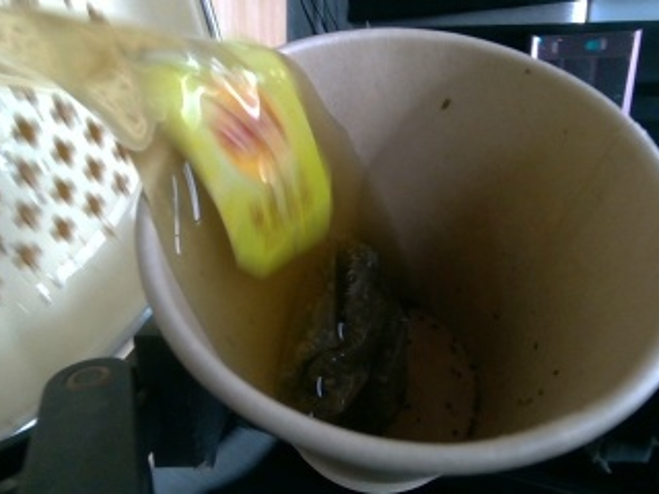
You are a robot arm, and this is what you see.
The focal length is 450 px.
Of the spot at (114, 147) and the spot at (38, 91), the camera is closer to the spot at (38, 91).
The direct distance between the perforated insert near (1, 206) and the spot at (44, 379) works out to 4.6 cm.
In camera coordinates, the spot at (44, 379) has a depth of 11.3 cm.
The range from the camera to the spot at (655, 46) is 199.5 cm.
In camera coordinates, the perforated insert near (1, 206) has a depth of 11.8 cm.
